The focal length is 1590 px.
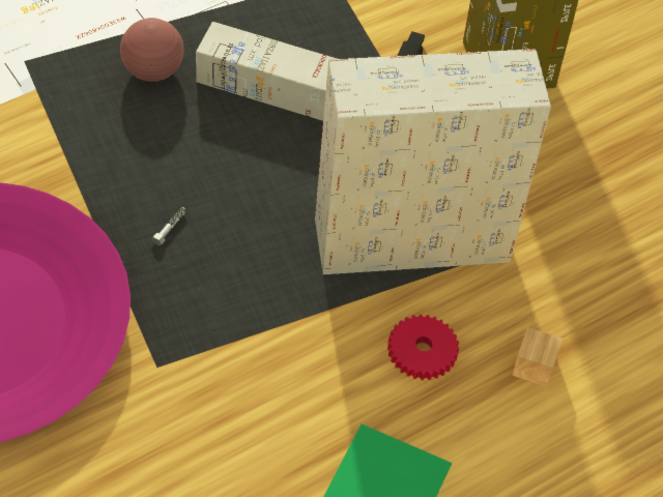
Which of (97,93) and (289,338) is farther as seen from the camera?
(97,93)

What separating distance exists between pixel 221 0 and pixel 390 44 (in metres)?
1.364

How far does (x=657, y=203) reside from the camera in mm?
1392

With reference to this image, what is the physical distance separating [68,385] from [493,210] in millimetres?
364

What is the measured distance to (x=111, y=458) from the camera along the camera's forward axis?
1.216 metres

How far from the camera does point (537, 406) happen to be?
1.266 m

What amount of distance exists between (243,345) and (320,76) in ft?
0.867

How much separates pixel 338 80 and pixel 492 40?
0.847ft

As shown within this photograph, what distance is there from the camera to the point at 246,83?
1.418 metres

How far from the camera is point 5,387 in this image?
4.074ft

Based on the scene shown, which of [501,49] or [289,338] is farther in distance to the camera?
[501,49]

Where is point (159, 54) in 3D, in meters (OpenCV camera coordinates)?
(-0.151, -0.171, 1.397)

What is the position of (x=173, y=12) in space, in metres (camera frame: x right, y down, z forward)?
(-0.276, -0.411, 2.778)

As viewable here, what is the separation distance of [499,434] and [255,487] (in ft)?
0.646

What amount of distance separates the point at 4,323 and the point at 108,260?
0.097 metres

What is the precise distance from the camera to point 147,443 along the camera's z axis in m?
1.225

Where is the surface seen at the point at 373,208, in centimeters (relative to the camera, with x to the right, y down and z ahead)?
(3.3, -3.1, 125.8)

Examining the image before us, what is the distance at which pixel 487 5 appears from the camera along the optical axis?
1.395 meters

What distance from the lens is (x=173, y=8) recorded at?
2.783 meters

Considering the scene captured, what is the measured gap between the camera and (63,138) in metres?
1.395
